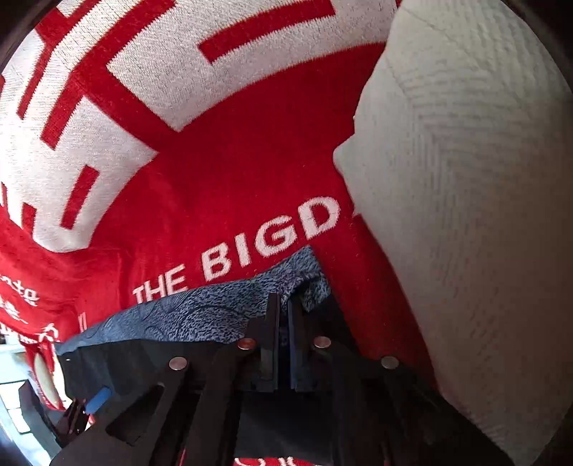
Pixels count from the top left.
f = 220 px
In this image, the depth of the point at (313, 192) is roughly 14.0 cm.
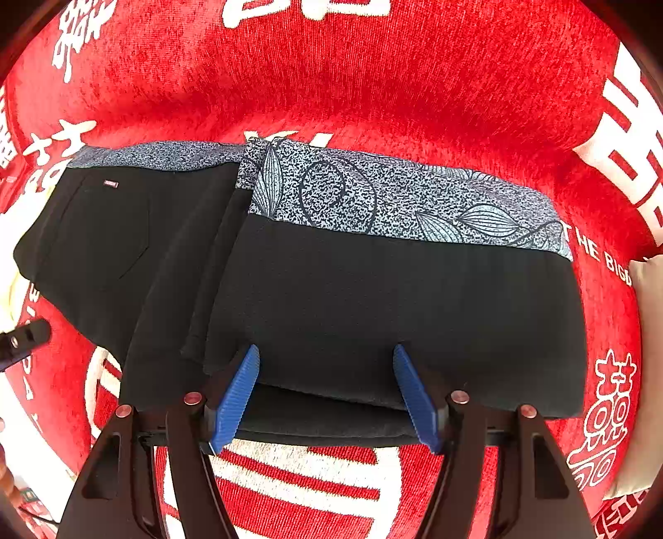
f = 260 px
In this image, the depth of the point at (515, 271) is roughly 12.1 cm.
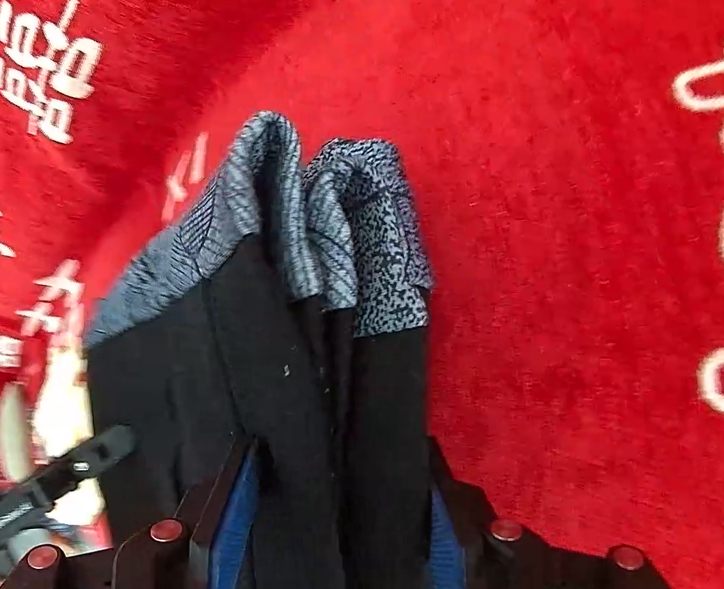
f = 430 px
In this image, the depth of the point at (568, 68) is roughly 13.3 cm.
